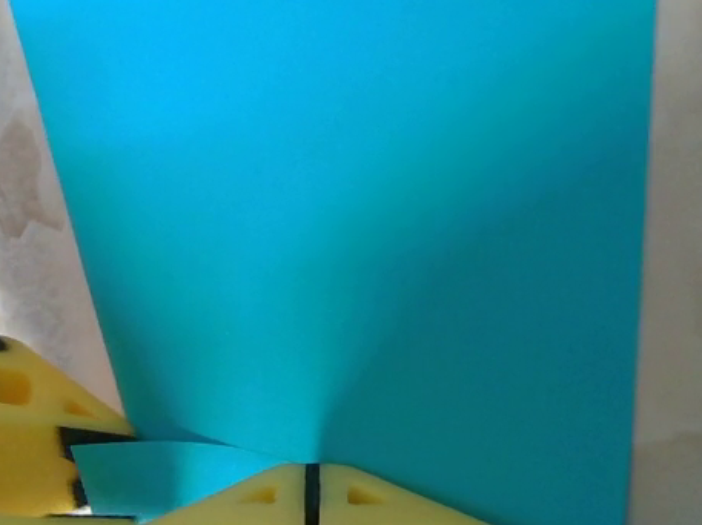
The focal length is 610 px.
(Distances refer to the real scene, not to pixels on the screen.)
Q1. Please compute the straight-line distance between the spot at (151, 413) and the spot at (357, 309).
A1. Looks like 6.5 cm.

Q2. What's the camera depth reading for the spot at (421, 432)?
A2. Looks like 7.8 cm.

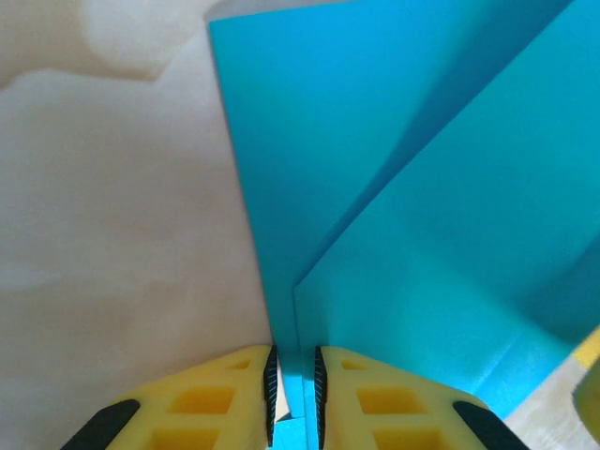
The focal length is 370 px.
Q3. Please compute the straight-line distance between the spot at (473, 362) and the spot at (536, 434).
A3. Looks like 10.9 cm.

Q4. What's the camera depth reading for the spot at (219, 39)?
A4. Looks like 6.3 cm.

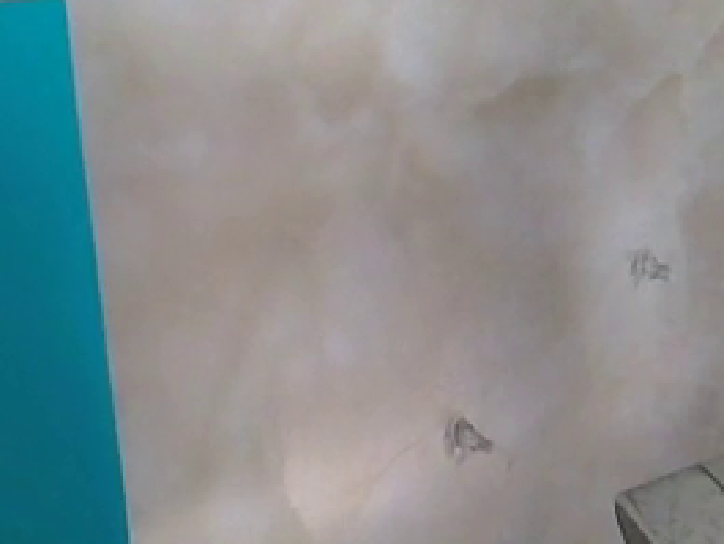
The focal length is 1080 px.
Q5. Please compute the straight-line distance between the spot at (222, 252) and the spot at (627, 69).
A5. Looks like 8.5 cm.

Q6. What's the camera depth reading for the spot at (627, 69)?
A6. Looks like 17.3 cm.

